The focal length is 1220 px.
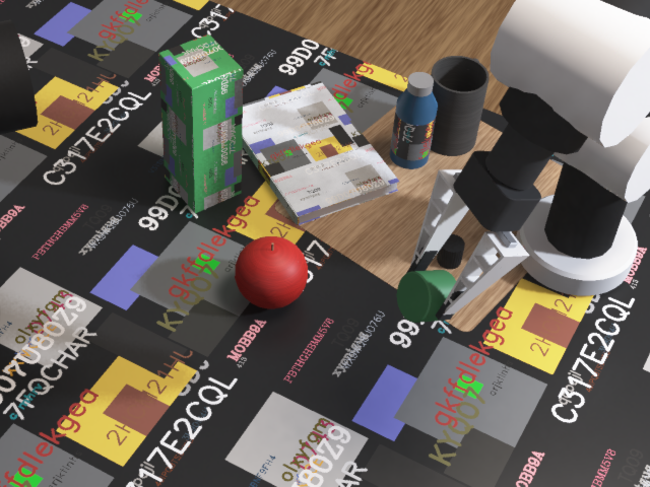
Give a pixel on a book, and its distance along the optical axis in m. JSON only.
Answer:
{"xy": [313, 153], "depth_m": 1.505}

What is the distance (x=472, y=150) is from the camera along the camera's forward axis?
1.550 m

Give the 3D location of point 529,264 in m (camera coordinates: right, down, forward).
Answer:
(0.234, 0.024, 1.404)

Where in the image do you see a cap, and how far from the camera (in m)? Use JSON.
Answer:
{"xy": [451, 253], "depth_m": 1.394}

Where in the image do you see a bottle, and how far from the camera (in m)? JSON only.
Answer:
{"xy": [413, 123], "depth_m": 1.464}

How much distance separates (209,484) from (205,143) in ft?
1.278

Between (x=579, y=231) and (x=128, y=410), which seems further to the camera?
(x=579, y=231)

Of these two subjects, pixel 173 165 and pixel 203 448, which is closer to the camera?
pixel 203 448

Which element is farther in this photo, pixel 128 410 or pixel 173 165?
pixel 173 165

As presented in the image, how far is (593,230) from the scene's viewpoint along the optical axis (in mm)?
1356

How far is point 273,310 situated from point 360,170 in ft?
0.761

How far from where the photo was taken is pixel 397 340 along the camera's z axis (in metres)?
1.342

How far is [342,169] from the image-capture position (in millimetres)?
1489

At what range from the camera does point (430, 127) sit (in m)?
1.478

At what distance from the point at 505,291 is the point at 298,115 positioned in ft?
1.174

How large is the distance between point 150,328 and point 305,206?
24.3 cm

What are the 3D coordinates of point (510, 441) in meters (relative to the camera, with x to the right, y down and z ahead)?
(0.191, 0.204, 1.263)

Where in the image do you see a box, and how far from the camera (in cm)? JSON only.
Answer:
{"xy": [201, 122], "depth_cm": 134.8}

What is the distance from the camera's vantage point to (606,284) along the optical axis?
54.68 inches

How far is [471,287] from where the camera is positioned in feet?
3.633

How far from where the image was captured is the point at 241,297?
4.488 feet
